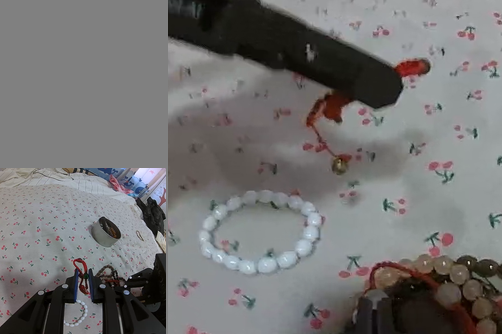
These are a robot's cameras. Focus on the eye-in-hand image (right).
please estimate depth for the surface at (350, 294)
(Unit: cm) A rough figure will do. 15 cm.
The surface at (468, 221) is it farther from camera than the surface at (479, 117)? Nope.
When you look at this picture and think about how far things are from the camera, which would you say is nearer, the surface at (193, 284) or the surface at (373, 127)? The surface at (193, 284).
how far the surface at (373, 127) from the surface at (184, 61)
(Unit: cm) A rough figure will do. 22 cm.
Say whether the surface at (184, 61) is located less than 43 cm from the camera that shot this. Yep.
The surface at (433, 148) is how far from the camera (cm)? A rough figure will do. 19 cm.
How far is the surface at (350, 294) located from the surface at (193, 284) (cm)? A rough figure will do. 8 cm.
